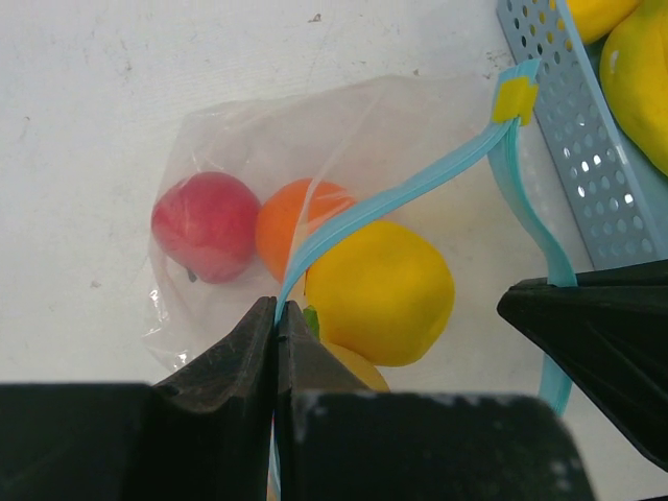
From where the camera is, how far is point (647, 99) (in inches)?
13.07

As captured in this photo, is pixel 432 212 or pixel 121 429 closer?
pixel 121 429

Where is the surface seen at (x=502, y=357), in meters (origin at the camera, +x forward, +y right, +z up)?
(0.354, 0.127, -0.082)

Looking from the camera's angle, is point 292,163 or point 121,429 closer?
point 121,429

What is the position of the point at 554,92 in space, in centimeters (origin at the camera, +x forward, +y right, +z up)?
(32.5, 15.2, 10.9)

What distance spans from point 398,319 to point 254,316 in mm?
108

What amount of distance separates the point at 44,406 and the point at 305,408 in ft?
0.061

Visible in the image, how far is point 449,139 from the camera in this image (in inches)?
14.32

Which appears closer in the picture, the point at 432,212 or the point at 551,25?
the point at 551,25

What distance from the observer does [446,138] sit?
0.364 metres

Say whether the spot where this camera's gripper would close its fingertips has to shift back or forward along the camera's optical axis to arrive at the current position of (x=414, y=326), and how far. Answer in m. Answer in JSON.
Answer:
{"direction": "forward", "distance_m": 0.068}

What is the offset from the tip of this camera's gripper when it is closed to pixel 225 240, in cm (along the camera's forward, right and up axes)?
(13.3, -5.0, 2.5)

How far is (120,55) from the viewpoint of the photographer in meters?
0.364

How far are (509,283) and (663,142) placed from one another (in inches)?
5.59

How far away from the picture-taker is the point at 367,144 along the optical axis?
0.360 meters

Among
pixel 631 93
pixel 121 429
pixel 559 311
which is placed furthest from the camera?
pixel 631 93

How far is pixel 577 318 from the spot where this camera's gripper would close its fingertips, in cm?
11.4

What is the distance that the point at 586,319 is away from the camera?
0.572ft

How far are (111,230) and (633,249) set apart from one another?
0.374 m

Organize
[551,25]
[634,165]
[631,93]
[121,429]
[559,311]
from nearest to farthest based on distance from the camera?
[121,429]
[559,311]
[551,25]
[631,93]
[634,165]

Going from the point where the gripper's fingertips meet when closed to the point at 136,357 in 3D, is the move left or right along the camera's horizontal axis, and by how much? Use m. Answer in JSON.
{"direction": "left", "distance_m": 0.140}

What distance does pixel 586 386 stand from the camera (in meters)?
0.183

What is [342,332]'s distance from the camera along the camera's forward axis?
22.5 cm

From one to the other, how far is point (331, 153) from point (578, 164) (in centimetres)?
17.4

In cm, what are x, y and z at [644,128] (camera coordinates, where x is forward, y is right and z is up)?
(34.2, 22.1, 8.7)

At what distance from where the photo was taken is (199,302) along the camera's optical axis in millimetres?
345

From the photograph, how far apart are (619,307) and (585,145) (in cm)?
18.4
